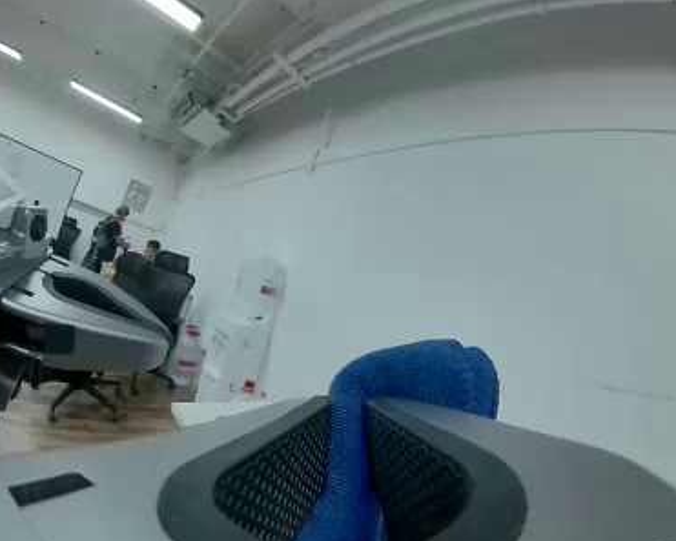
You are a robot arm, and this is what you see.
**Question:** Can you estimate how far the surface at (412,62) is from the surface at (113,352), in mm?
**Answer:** around 2437 millimetres

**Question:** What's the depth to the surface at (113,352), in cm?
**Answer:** around 13.4 centimetres

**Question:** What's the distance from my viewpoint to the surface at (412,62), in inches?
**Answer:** around 70.0 inches

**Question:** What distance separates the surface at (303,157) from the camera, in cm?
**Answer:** around 231.0 centimetres

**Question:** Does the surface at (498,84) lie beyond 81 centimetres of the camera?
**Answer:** yes

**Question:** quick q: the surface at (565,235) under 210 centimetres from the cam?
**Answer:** yes

